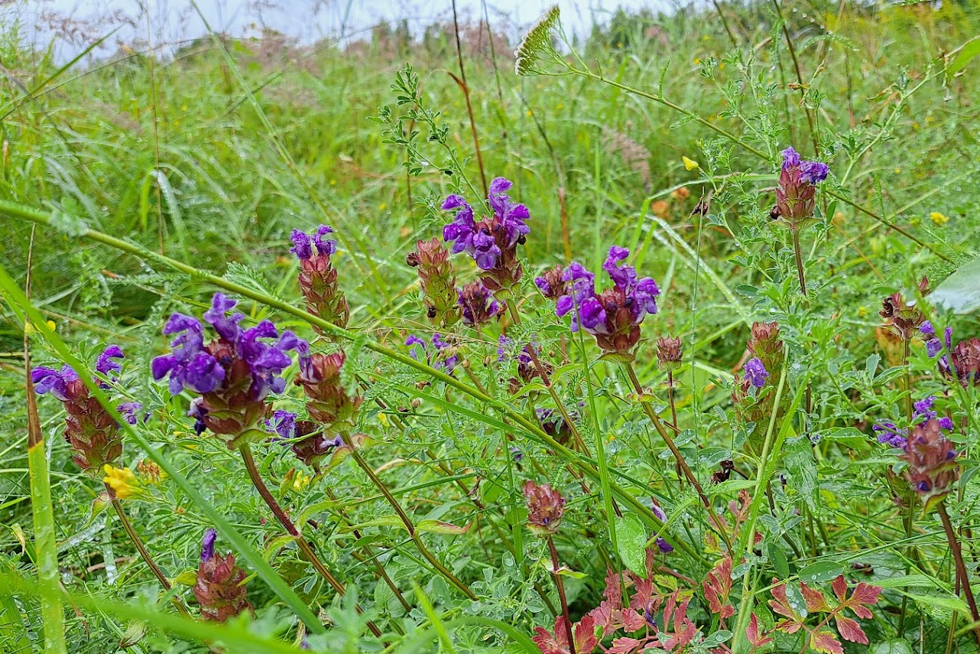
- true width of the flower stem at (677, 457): 0.2 cm
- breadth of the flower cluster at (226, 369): 2.8 cm
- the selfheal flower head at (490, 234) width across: 2.1 cm
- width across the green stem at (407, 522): 0.2 cm
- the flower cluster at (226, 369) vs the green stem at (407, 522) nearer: the flower cluster
